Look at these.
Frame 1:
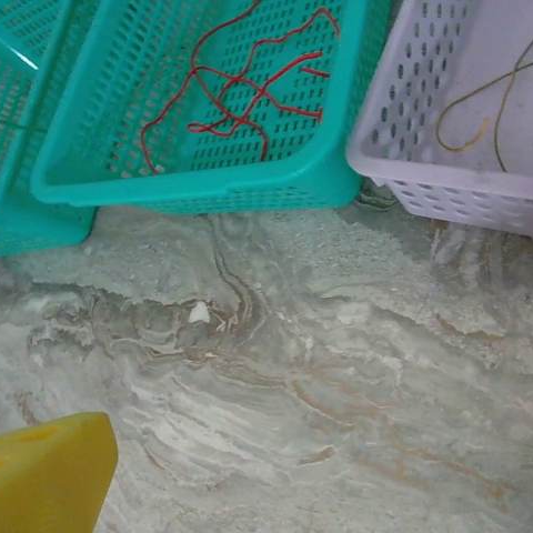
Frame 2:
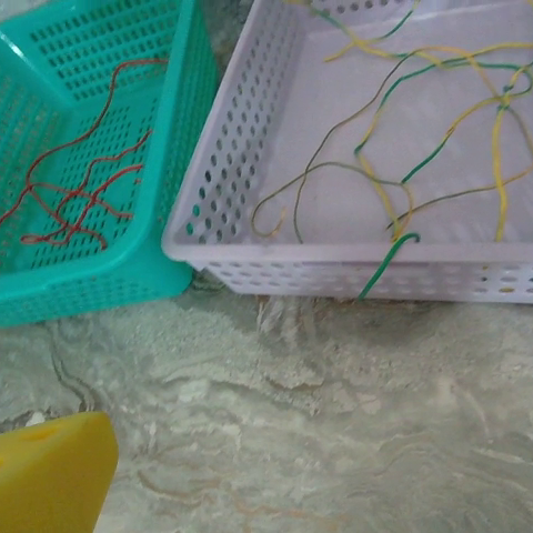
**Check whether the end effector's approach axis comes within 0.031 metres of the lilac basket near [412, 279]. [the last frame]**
no

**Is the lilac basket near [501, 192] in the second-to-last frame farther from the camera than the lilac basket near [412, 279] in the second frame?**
no

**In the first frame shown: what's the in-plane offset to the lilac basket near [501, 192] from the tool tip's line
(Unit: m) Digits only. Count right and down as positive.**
0.075, -0.022

